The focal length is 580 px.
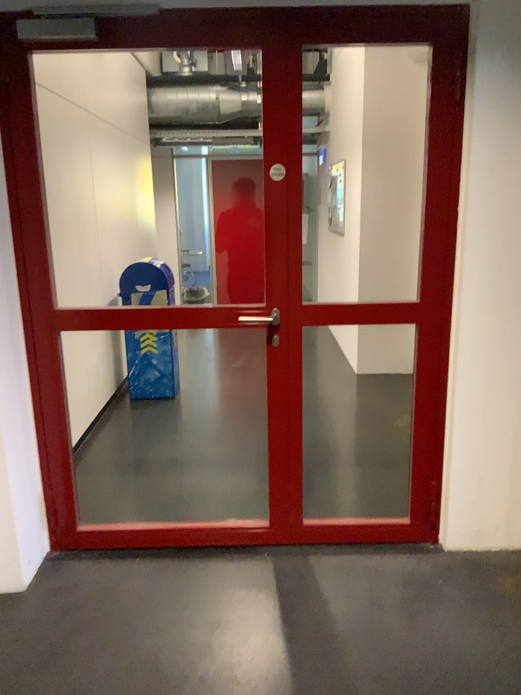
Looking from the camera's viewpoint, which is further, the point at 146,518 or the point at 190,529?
the point at 146,518

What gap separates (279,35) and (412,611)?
2178 millimetres

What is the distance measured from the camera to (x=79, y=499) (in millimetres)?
2980

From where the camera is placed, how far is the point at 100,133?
428 cm

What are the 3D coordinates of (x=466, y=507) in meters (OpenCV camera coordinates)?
(0.89, 0.70, 2.51)

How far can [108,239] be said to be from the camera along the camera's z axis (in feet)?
14.8

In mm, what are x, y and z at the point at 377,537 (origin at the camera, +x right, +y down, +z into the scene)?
(517, 859, 2592)

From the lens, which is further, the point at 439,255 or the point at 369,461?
the point at 369,461

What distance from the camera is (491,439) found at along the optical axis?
245 cm

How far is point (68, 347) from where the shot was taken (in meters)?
3.55

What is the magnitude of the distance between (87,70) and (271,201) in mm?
2545

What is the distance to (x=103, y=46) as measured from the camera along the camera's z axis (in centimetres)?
211

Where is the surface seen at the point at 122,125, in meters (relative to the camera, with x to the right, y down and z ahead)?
(-1.17, -1.85, 4.87)

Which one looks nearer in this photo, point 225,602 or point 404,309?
point 225,602

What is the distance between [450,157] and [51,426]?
76.4 inches

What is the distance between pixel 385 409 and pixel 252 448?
1173 millimetres

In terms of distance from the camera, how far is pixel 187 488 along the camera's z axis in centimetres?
317

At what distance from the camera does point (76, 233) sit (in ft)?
11.9

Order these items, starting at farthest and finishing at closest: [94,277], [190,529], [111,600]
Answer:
[94,277] → [190,529] → [111,600]

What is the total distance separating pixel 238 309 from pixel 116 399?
238 cm

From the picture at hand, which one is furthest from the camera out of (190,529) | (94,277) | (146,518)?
(94,277)

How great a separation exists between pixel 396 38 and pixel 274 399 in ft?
4.76

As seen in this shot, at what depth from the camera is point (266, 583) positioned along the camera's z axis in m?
2.33
